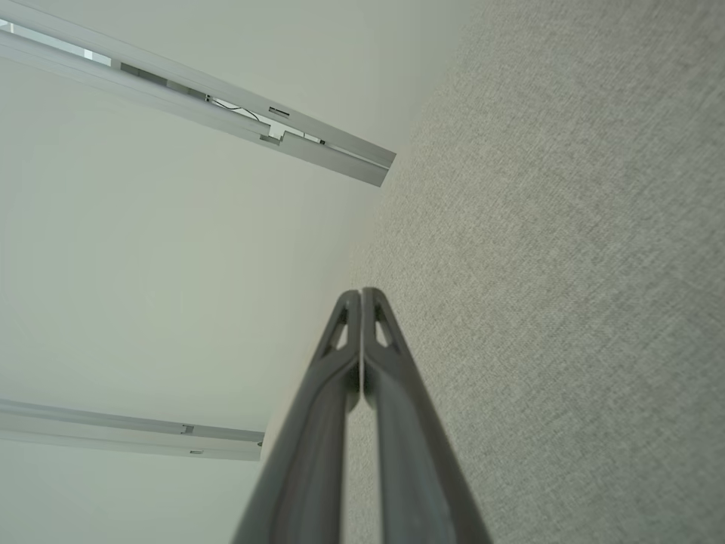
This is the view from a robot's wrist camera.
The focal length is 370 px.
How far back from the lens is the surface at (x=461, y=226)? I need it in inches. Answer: ~9.6 in.
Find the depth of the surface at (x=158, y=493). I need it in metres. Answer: ~1.015 m.
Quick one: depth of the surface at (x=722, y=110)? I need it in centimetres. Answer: ~12.8 cm.
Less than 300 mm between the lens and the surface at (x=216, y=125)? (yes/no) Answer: No.
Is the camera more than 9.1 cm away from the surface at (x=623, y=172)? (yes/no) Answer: Yes.
